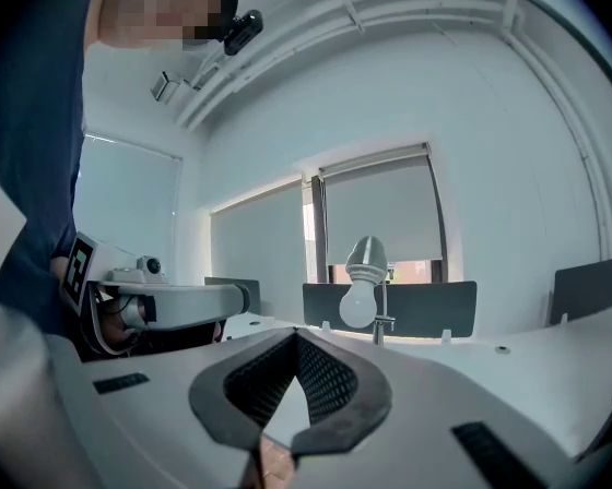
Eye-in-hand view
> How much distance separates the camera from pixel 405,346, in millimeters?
561mm
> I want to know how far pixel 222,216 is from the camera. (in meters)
1.667m
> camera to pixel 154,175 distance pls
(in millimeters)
1305mm
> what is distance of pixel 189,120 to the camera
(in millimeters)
1510mm
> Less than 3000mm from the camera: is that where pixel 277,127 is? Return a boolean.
True
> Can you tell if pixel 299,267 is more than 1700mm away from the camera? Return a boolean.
False
